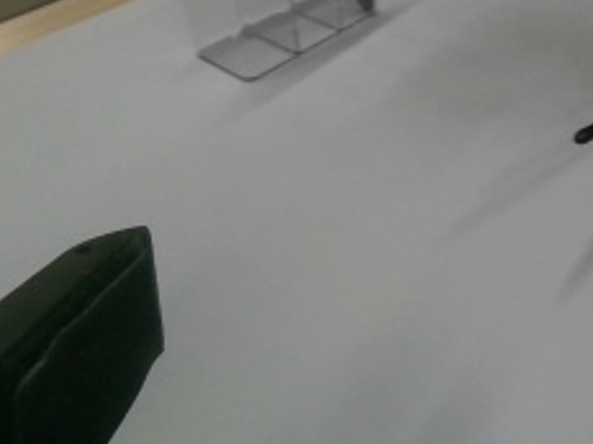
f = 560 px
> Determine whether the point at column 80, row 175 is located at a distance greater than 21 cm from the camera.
yes
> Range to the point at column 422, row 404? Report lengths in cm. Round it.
19 cm, roughly.
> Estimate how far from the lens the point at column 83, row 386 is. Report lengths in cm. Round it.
It's roughly 7 cm from the lens.
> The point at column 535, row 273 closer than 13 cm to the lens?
no
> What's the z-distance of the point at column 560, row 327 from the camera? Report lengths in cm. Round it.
Looks like 21 cm.
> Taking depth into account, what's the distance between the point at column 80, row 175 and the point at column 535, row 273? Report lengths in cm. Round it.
23 cm
